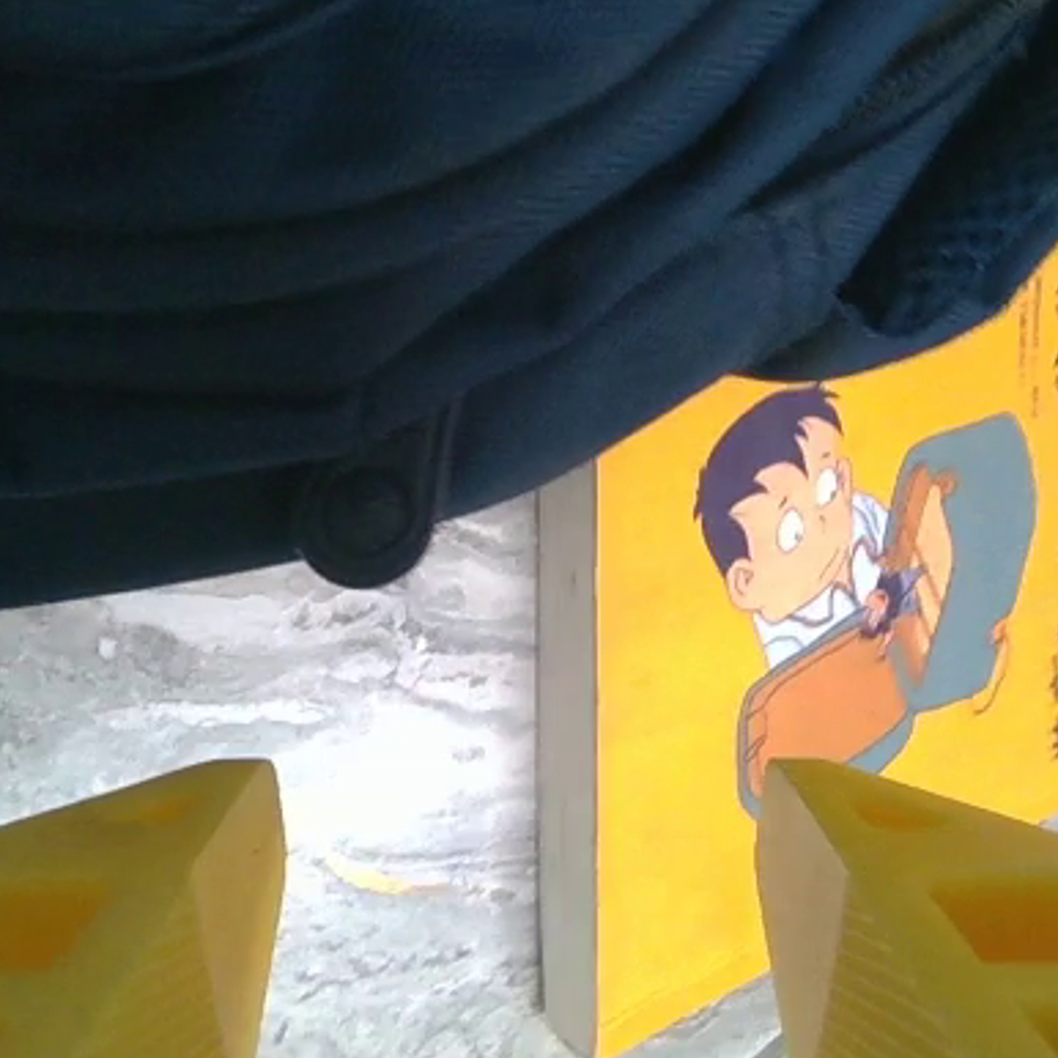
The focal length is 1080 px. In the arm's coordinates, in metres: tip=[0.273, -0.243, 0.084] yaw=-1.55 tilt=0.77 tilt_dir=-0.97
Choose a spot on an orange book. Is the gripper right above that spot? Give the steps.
Orange book: at (903, 634)
Going straight down, the gripper lands at: (196, 642)
Error right in the image ≈ 0.139 m
Error up in the image ≈ -0.019 m
Image right, in the arm's axes = (cos(yaw), sin(yaw)) = (cos(-1.55), sin(-1.55)) = (0.021, -1.000)
Image up, in the arm's axes = (-sin(yaw), cos(yaw)) = (1.000, 0.021)
Move = error right × image right + error up × image up = 0.139 × (0.021, -1.000) + (-0.019) × (1.000, 0.021) = (-0.016, -0.139) m
Goal = tip + move = (0.273, -0.243) + (-0.016, -0.139) = (0.257, -0.382) m
Length of the move = √((-0.016)² + (-0.139)²) = 0.140 m
Lined up (within 0.02 m)? 0.140 ≥ 0.02, so no
